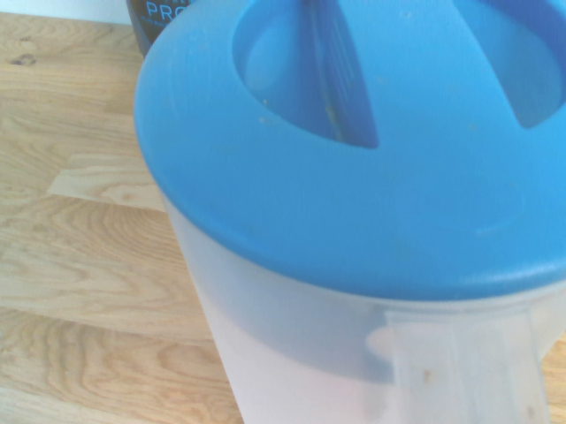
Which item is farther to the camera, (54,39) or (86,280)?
(54,39)

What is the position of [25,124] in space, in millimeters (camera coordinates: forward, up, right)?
(465, 72, -222)

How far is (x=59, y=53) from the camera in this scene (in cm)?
52.6

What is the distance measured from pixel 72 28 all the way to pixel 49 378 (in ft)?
1.218

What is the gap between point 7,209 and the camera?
1.334 feet

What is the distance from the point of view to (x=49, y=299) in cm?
35.9

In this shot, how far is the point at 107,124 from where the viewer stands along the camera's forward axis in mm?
463

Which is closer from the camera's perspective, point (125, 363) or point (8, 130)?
point (125, 363)

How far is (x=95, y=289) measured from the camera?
363mm

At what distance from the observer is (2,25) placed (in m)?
0.557

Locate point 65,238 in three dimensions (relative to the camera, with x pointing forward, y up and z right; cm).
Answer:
(38.9, -2.2, -15.8)

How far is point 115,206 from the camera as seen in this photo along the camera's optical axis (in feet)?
1.333

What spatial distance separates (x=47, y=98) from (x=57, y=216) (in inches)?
5.55

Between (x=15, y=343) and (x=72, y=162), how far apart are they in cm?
15.5

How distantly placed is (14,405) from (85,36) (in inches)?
14.48

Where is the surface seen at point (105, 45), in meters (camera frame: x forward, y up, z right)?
(0.533, 0.160, -0.176)

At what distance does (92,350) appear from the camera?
0.336 metres

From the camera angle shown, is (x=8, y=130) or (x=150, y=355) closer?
(x=150, y=355)

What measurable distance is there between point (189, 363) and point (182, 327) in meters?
0.025

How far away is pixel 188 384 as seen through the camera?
320mm

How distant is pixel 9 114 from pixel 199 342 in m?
0.284
